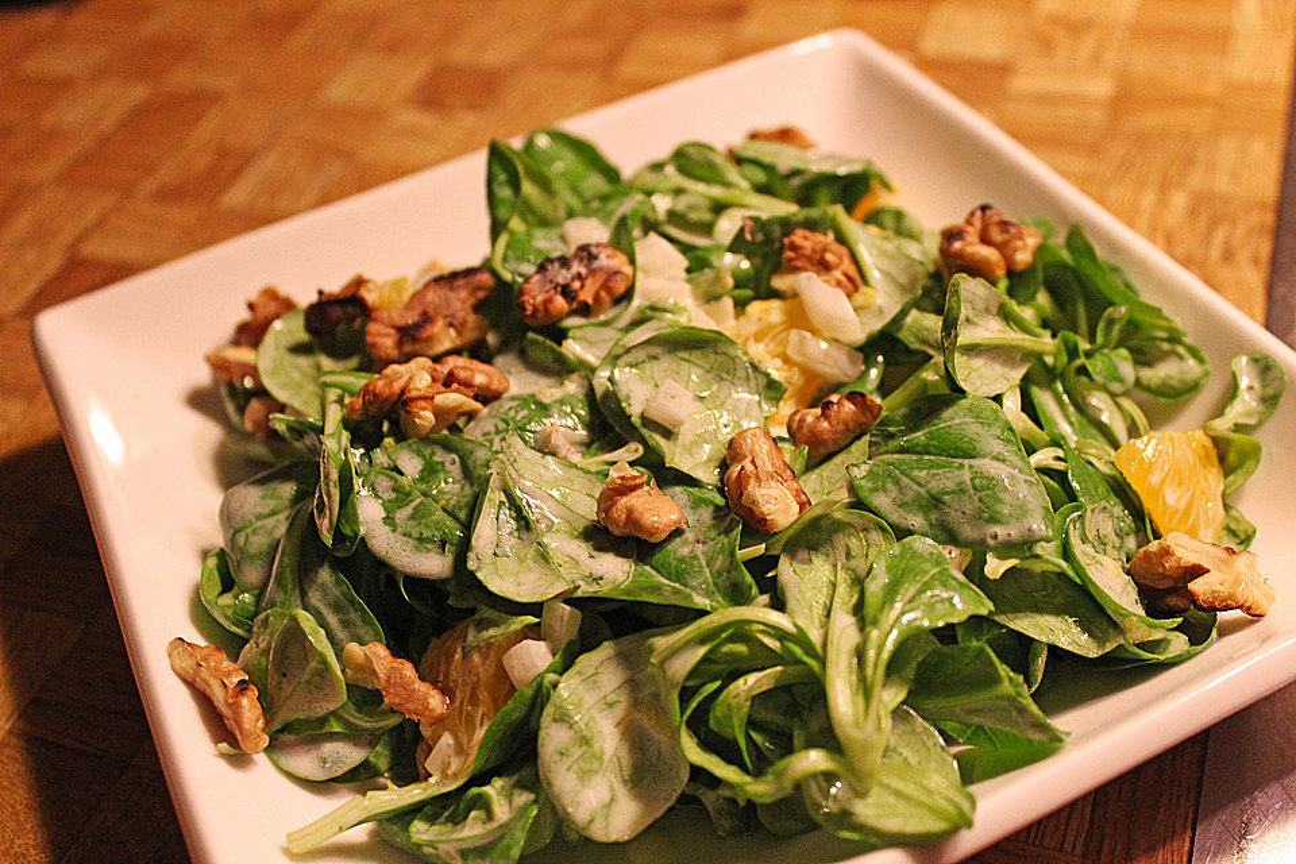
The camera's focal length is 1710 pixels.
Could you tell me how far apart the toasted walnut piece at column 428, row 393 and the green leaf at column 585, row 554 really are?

1.8 in

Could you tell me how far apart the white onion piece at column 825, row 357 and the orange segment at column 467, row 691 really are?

3.6 in

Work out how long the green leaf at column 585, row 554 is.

1.8 in

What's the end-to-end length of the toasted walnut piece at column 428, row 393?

1.2 in

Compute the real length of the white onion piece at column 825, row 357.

0.6 in

